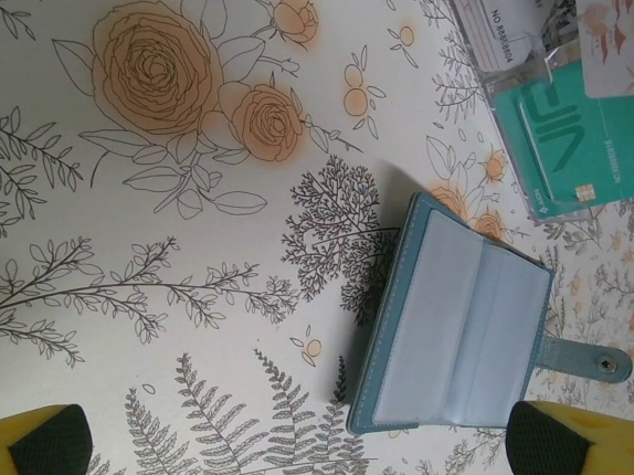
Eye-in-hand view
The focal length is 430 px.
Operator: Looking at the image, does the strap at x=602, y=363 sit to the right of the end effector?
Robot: yes
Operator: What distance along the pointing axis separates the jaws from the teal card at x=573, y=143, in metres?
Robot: 0.16 metres
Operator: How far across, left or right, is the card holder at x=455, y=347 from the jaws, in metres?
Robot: 0.08 metres to the right
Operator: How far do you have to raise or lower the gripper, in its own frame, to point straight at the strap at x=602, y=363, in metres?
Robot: 0.09 metres down
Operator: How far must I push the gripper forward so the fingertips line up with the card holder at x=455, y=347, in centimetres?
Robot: 10 centimetres
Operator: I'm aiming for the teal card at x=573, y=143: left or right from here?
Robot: right
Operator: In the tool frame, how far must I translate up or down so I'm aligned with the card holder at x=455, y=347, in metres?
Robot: 0.06 metres down
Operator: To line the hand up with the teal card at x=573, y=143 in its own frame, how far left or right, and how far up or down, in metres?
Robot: 0.15 metres to the right, then 0.03 metres up
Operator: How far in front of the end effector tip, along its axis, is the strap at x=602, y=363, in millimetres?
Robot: 136 millimetres
